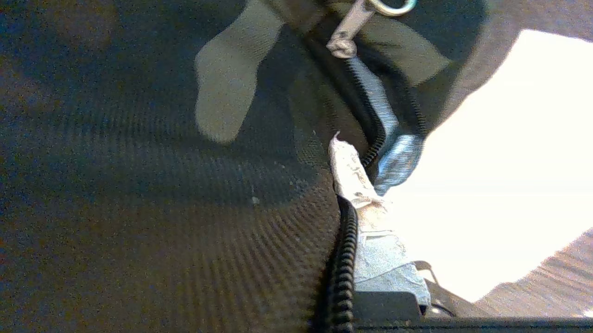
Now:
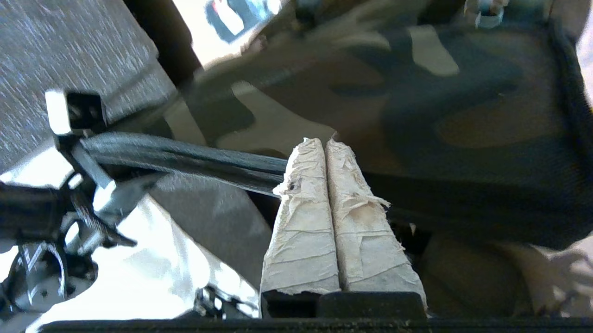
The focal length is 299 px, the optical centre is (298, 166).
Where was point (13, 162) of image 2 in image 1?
out of view
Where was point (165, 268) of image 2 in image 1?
out of view
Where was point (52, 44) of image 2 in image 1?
out of view
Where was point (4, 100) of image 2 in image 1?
out of view
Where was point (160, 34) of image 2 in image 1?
out of view
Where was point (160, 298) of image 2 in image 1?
out of view
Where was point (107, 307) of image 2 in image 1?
out of view
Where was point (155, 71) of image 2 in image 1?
out of view
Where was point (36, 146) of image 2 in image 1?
out of view
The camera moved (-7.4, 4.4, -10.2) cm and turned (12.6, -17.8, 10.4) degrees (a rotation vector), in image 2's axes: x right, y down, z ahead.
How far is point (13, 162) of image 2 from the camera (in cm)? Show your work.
In image 1: out of view, so can't triangulate
Depth by eye ~ 51.1 cm
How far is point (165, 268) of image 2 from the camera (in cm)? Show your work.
In image 1: out of view, so can't triangulate
Depth by eye ~ 76.1 cm
